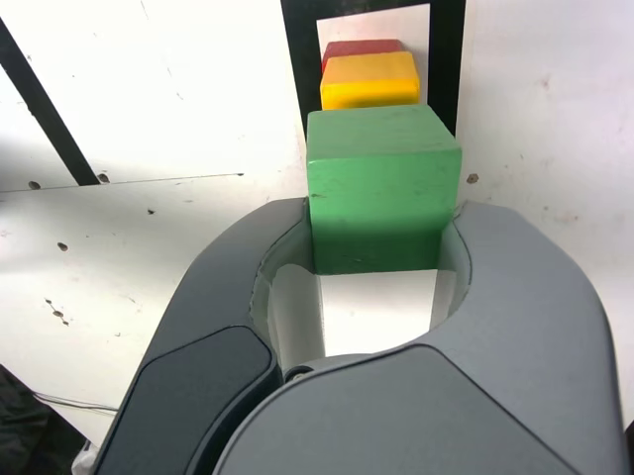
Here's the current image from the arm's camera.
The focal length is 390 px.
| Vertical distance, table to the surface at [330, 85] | 8.1 centimetres. |
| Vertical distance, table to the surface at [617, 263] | 0.0 centimetres. |
